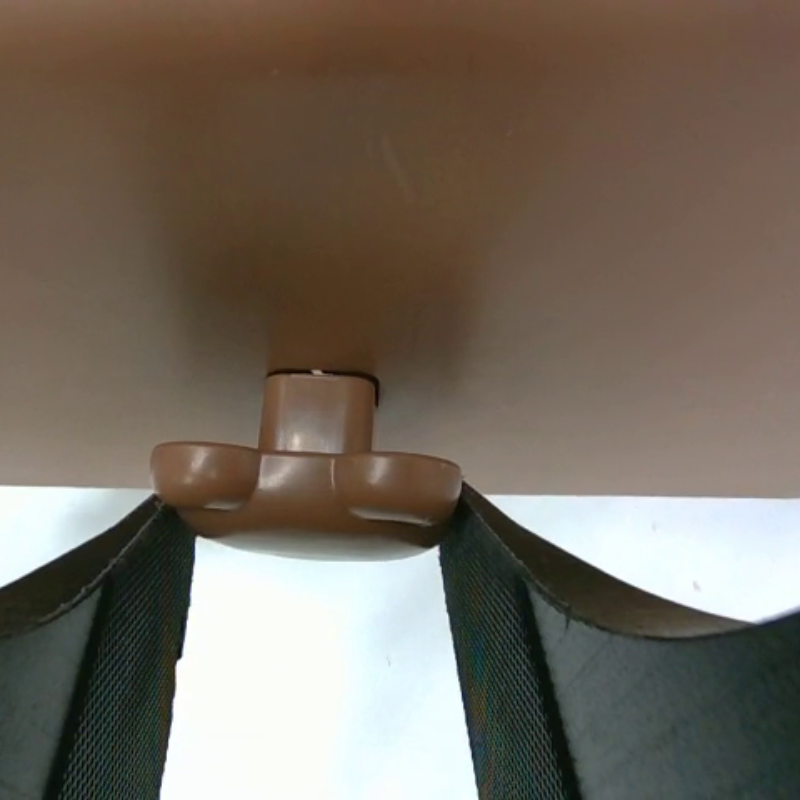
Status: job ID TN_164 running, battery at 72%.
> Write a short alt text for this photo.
Gripper fingers holding a brown knob
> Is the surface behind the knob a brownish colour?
Yes, it is
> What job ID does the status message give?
TN_164
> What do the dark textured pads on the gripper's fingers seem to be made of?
Rubber or a similar flexible material
